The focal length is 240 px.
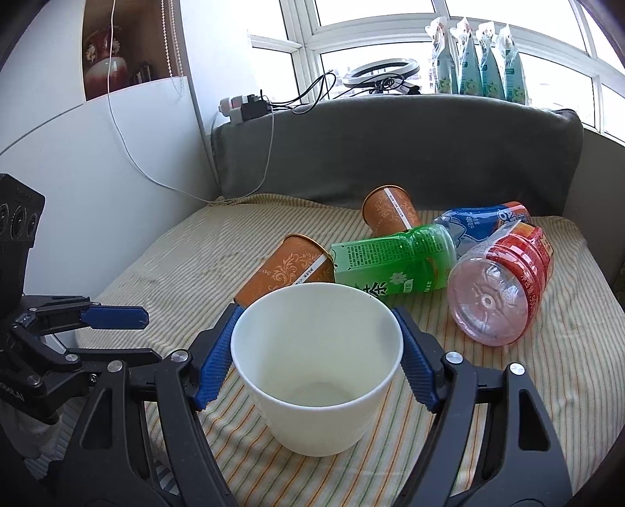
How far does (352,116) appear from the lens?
38.7 cm

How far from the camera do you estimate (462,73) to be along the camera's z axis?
0.37 metres

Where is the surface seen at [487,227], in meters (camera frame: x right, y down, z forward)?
(0.187, -0.021, 0.211)

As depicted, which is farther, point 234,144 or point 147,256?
point 234,144

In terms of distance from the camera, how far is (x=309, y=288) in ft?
0.42

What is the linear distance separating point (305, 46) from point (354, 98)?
3.102ft

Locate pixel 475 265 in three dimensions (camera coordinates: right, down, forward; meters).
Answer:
(0.116, 0.013, 0.145)

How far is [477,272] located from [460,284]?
2.2 centimetres

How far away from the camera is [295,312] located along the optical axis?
0.426ft

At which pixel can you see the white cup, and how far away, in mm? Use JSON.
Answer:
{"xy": [317, 367], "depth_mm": 144}

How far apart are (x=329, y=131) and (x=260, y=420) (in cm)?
45.1

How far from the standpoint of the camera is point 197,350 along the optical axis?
78mm

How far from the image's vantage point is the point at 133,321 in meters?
0.14

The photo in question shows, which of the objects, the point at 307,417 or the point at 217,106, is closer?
the point at 307,417

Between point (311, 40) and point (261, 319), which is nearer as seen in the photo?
point (261, 319)

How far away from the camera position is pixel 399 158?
0.39 metres

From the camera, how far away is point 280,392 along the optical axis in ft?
0.46

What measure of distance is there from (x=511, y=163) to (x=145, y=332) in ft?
2.01
